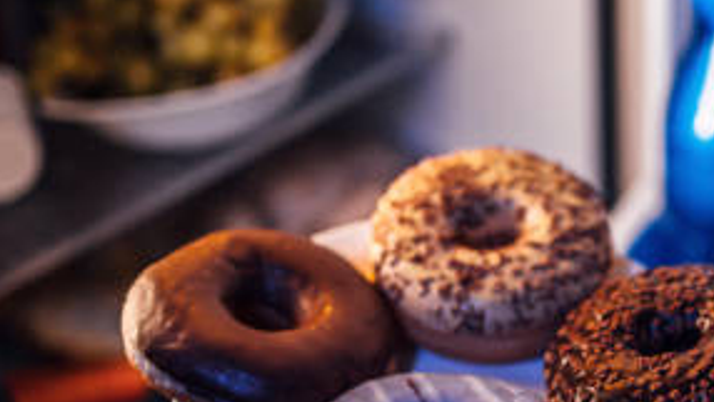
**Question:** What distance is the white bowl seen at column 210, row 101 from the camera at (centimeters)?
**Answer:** 90.6 centimeters

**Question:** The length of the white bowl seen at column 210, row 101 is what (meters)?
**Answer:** 0.170 meters

